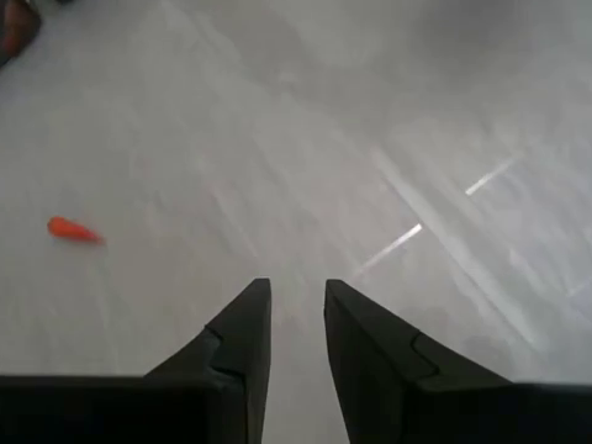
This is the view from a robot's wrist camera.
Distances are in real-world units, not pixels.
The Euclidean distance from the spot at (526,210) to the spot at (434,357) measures 20.4 cm.
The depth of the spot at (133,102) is 34.0 cm.
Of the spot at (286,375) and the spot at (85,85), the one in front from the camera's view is the spot at (286,375).
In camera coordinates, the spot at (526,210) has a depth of 23.8 cm.
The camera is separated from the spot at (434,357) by 6.7 cm.
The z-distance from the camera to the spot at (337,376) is 9.4 cm.
